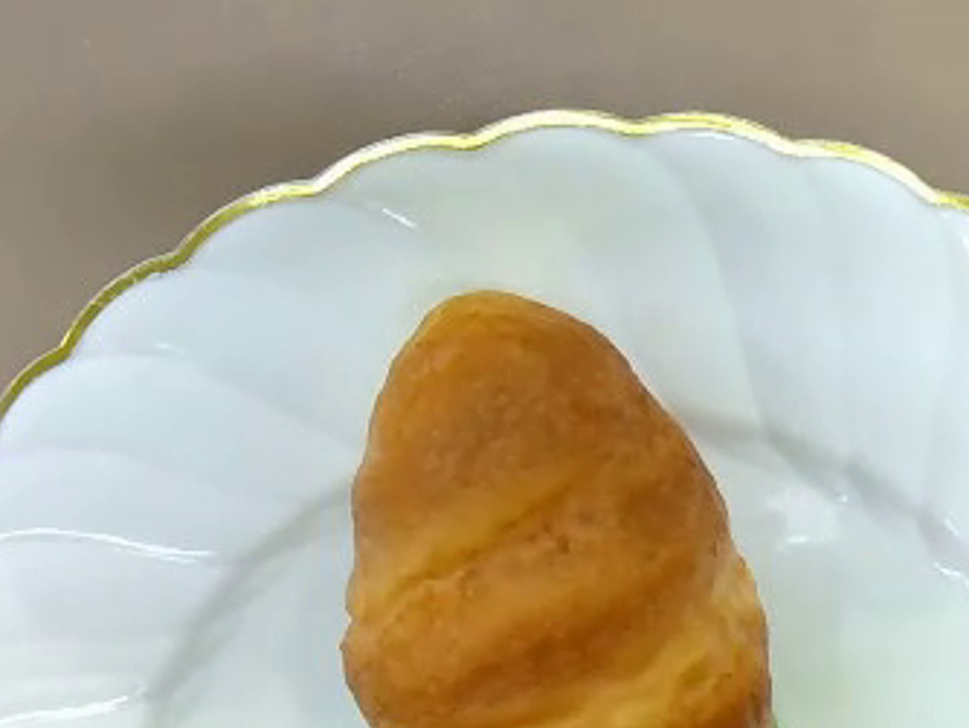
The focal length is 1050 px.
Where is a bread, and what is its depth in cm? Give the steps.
Location: (552, 642)
Opposite edges: (370, 720), (767, 696)
Size in the image = √((767 − 370)² + (720 − 696)²) = 398 px
True size ≈ 4.4 cm
Depth = focal length × true size / size in the image = 1050 × 4.4 / 398 = 11.6 cm
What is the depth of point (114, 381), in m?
0.130
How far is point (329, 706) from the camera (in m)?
0.147
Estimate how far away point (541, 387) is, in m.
0.110
